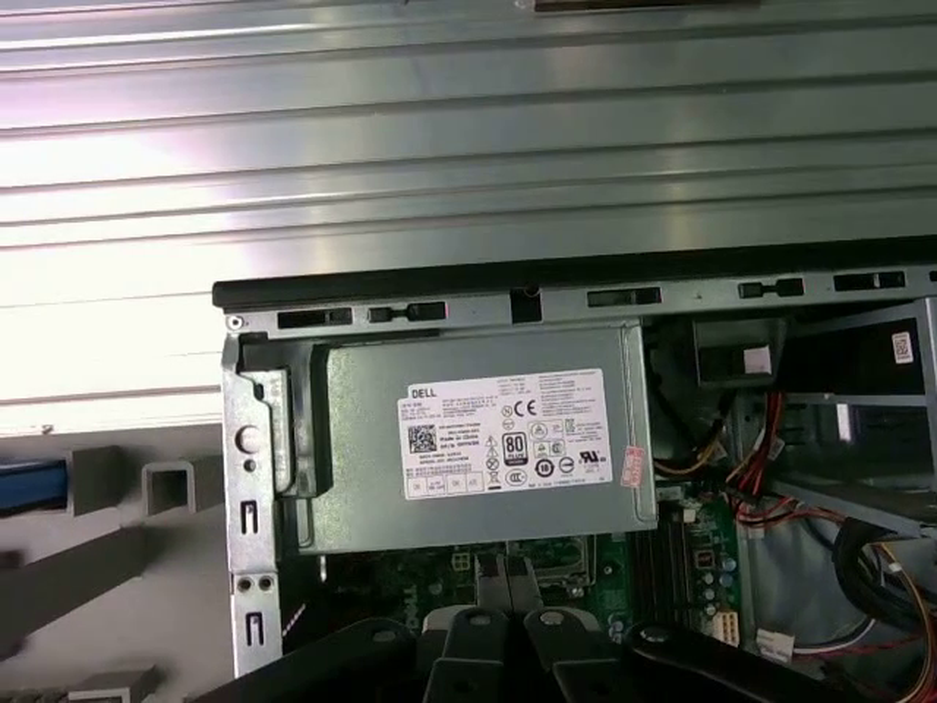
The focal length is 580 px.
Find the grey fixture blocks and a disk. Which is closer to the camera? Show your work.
Grey fixture blocks: at (100, 479), depth ≈ 34.8 cm
Disk: at (30, 488), depth ≈ 30.1 cm
Comparison: 30.1 < 34.8
Answer: disk
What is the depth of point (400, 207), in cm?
38.4
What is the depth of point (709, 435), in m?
0.31
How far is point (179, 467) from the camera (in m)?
0.33
